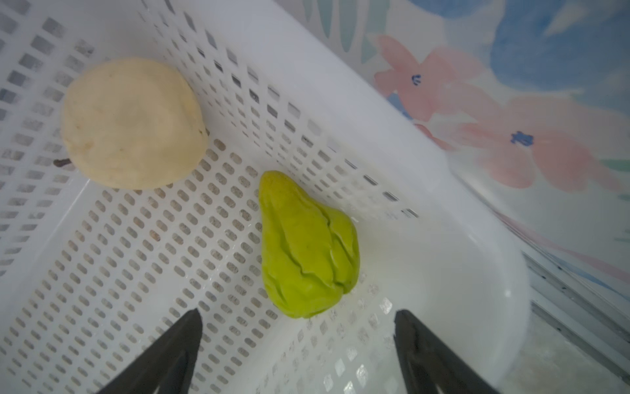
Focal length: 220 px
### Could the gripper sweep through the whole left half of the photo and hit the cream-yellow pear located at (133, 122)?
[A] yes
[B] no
A

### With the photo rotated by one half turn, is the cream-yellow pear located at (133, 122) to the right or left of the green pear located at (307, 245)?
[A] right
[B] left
A

